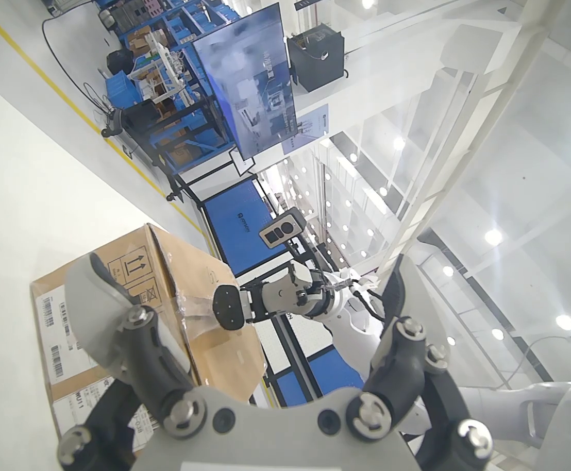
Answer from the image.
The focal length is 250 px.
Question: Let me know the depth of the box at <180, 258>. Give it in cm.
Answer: 31.0

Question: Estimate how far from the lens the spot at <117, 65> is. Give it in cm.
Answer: 317.1

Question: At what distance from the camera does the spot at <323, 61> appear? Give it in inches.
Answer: 129.0

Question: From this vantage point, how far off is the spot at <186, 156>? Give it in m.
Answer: 3.354

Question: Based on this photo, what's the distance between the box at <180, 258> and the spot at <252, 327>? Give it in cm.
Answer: 27.5

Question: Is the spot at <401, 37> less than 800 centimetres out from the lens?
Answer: Yep.

